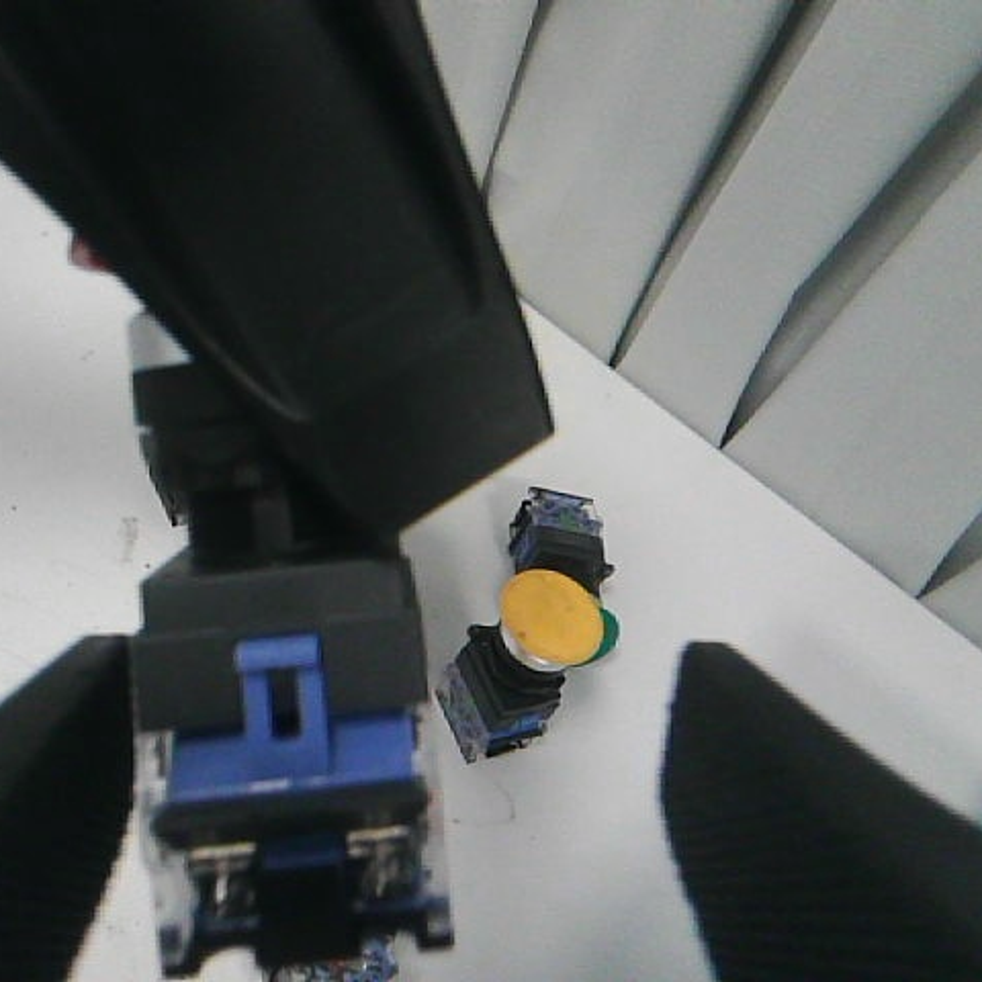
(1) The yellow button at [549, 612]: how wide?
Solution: ~3.9 cm.
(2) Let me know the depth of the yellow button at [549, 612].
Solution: ~35.8 cm.
